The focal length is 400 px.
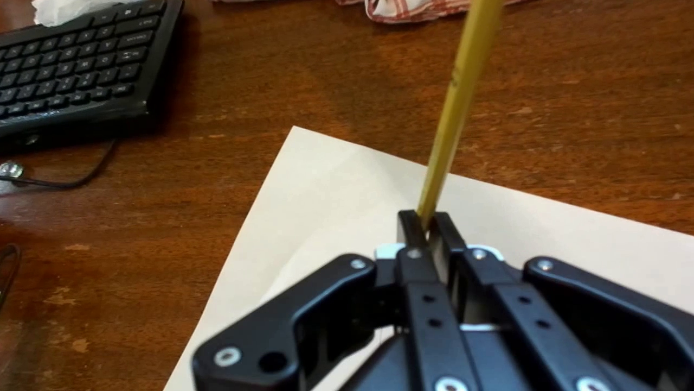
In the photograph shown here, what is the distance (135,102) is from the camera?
0.947 feet

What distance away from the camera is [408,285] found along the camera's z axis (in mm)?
104

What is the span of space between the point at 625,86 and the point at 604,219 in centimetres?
9.0

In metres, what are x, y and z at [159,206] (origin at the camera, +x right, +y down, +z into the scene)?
(-0.134, 0.007, 0.280)

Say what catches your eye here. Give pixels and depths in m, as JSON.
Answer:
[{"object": "yellow pencil", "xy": [455, 103], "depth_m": 0.109}]

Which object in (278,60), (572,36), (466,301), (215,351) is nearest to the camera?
(215,351)

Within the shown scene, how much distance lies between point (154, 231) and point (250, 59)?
0.499ft

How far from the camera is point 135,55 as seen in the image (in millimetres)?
308

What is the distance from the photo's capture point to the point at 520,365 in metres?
0.09

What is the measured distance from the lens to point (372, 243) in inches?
9.30

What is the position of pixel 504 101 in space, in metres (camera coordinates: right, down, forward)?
(0.098, -0.061, 0.254)

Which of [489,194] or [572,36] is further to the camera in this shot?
[572,36]

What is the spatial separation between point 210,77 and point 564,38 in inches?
10.28

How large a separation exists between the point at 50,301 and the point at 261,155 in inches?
6.74

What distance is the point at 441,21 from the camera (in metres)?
0.29

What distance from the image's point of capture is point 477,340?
9.2cm

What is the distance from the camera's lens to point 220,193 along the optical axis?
27.3cm

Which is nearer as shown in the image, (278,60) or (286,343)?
(286,343)
